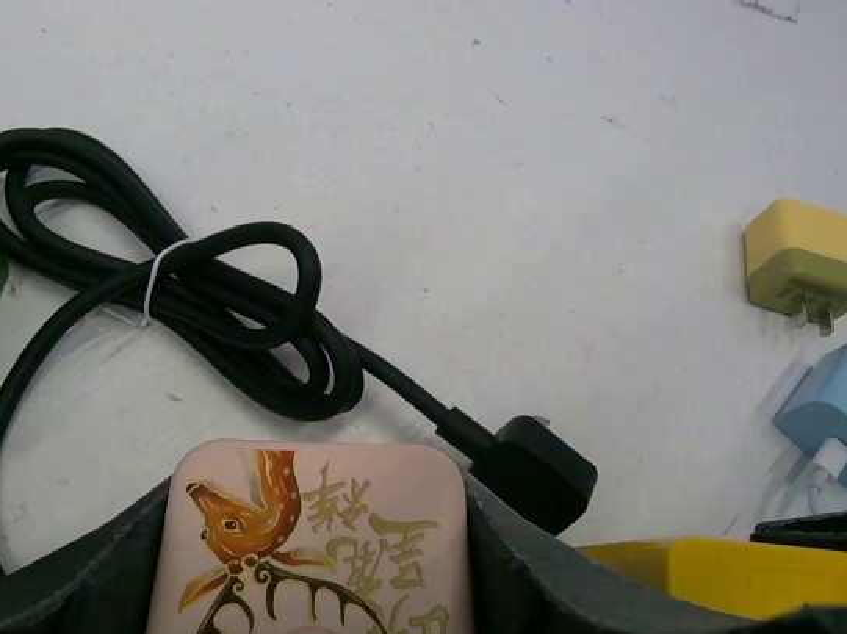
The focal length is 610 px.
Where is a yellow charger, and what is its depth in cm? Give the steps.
Location: (796, 241)
Edge pixels: (796, 201), (796, 321)
Span in pixels = 321 - 201 = 120 px
Actual span ≈ 5.4 cm
Distance = focal length * actual span / span in pixels = 610 * 5.4 / 120 = 27.4 cm
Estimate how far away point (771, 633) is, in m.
0.04
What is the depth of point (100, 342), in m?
0.22
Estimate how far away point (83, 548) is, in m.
0.10
